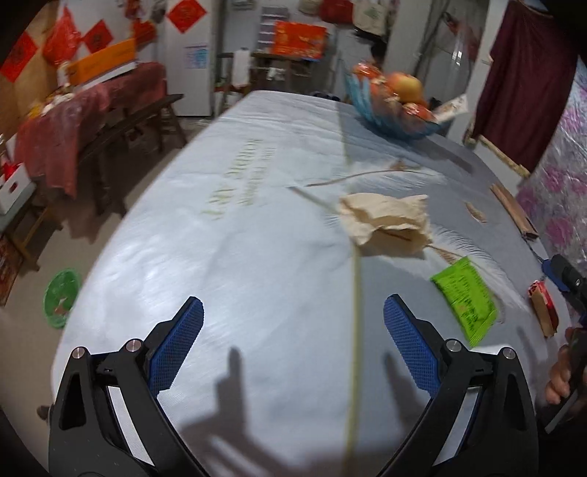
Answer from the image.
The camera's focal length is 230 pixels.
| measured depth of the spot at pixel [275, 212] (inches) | 9 |
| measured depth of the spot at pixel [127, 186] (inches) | 48 |
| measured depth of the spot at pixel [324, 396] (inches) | 5 |
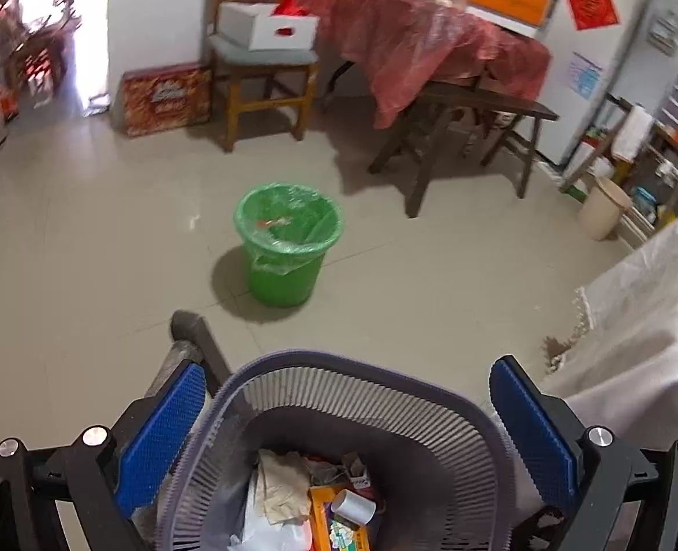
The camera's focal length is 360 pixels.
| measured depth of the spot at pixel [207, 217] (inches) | 44 |
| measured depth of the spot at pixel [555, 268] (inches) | 52 |
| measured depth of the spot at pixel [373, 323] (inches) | 39 |
